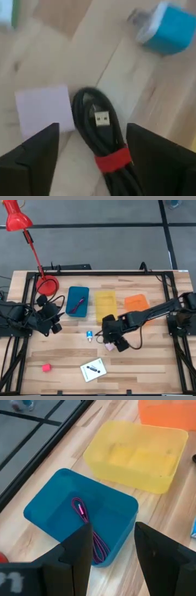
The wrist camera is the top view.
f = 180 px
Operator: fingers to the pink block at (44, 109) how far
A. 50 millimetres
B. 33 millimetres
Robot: A
